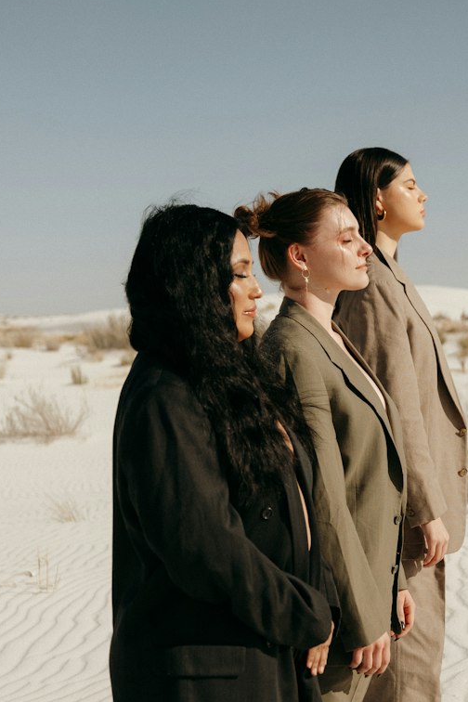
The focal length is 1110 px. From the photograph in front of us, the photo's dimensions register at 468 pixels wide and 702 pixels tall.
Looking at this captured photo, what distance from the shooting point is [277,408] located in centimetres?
221

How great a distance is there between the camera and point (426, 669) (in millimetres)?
3275

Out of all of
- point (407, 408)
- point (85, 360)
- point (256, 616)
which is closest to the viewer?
point (256, 616)

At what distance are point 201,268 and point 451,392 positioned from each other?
4.98 ft

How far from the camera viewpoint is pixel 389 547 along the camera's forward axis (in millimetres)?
2677

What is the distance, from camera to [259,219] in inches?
111

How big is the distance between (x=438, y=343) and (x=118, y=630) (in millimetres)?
1665

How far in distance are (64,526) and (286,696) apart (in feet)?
27.8

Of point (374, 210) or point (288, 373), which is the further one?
point (374, 210)

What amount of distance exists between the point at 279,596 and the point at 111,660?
38 centimetres

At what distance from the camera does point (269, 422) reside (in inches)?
83.7

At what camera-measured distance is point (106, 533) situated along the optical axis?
989 centimetres

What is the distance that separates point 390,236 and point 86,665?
3624mm

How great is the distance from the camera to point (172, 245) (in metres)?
2.08

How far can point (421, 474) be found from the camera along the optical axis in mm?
3016

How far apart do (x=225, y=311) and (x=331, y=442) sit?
21.8 inches

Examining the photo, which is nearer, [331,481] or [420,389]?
[331,481]

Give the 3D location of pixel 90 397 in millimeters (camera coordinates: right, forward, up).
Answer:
(-2691, 21191, -894)

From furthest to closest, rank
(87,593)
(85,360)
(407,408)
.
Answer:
1. (85,360)
2. (87,593)
3. (407,408)

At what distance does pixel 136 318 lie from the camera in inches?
84.0

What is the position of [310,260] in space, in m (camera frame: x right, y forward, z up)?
(0.19, 2.75, 0.22)

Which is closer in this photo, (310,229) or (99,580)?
(310,229)

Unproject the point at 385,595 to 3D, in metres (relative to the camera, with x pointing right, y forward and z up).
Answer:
(0.37, 2.64, -0.59)
